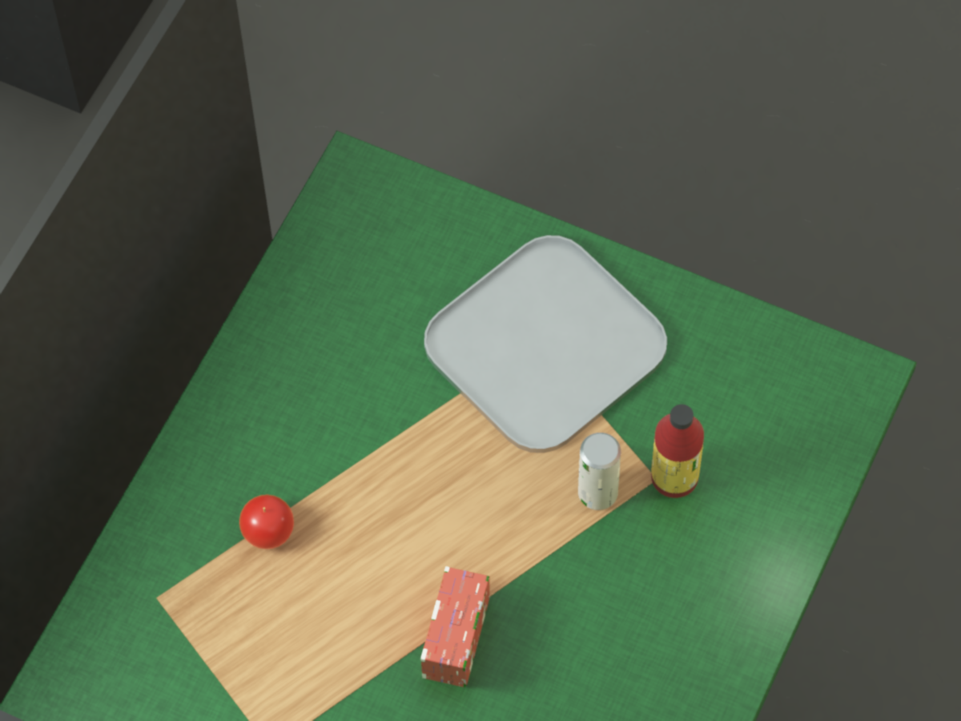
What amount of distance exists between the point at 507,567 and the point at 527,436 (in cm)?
19.4

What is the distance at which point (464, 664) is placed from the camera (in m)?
3.585

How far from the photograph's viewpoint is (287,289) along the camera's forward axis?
392.3 cm

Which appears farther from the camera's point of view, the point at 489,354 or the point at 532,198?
the point at 532,198

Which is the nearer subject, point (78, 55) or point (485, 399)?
point (485, 399)

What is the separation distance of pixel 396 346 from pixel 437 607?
428 millimetres

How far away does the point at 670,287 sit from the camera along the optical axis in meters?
3.918

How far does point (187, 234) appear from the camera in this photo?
4.074 meters

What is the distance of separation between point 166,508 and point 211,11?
2.204 feet

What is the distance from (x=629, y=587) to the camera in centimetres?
370.7

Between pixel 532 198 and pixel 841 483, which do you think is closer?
pixel 841 483

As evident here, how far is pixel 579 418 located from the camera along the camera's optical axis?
12.530ft

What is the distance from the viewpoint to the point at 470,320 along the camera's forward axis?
12.769 feet

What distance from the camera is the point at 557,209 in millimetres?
5019

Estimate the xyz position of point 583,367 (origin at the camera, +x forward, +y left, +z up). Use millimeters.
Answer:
(3856, -141, -9)

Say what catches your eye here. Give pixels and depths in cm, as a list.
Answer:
- can [599,471]: 364.8 cm
- bottle [677,453]: 365.0 cm

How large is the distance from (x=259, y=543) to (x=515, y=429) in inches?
15.12

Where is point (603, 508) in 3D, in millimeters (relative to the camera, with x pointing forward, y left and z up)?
(3750, -163, -196)
